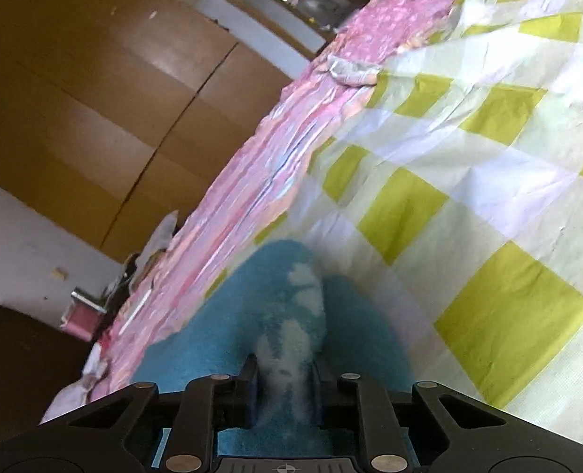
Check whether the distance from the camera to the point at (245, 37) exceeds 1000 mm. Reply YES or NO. YES
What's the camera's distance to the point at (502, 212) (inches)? approximately 6.0 in
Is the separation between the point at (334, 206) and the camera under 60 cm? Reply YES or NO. YES
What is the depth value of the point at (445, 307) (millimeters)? approximately 151 mm
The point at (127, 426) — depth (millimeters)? approximately 60 mm
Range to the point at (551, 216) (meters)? approximately 0.129 m
